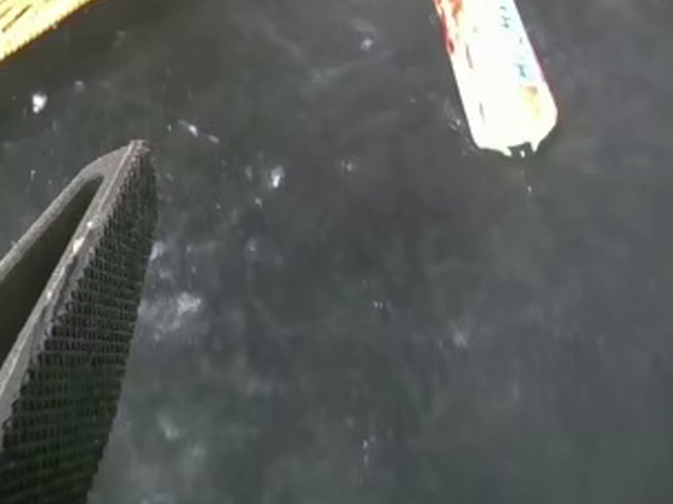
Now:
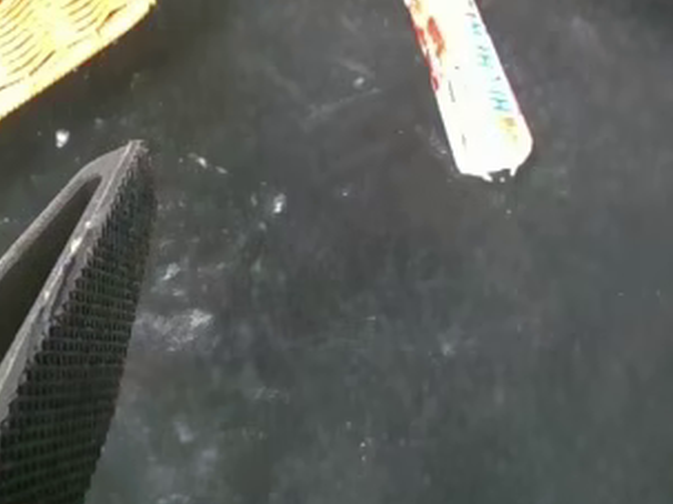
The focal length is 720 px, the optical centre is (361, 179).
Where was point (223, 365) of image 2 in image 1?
[213, 355]
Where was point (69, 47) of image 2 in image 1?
[47, 1]
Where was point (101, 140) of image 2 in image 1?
[81, 105]
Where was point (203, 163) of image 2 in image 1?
[193, 131]
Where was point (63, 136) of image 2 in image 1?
[40, 100]
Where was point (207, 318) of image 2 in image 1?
[196, 303]
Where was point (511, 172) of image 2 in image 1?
[533, 146]
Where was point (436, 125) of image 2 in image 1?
[451, 93]
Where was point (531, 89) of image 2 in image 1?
[555, 56]
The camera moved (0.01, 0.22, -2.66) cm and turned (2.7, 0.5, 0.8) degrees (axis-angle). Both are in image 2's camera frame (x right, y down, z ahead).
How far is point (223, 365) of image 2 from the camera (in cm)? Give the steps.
Same point in image 1: (213, 355)
Lens distortion: small
Without the rotation = (213, 355) rotated by (-2.7, -0.5, -0.8) degrees = (207, 394)
Parallax in y = 394 - 365 = 29 px
Pixels from centre = 394 - 179 = 215 px
Depth = (focal length * move down - pixels from centre * move ahead) / parallax = (720 * 0.22 - 215 * (-2.66)) / 29 = (158.4 - (-571.9)) / 29 = 730.3 / 29 = 25.2 cm
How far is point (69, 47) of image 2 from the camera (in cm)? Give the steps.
Same point in image 1: (47, 1)
Lens distortion: small
Without the rotation = (47, 1) rotated by (-2.7, -0.5, -0.8) degrees = (41, 40)
Parallax in x = 41 - 69 = -28 px
Pixels from centre = 41 - 361 = -320 px
Depth = (focal length * move right - pixels from centre * move ahead) / parallax = (720 * 0.01 - (-320) * (-2.66)) / (-28) = (7.2 - 851.2) / (-28) = -844 / (-28) = 30.1 cm
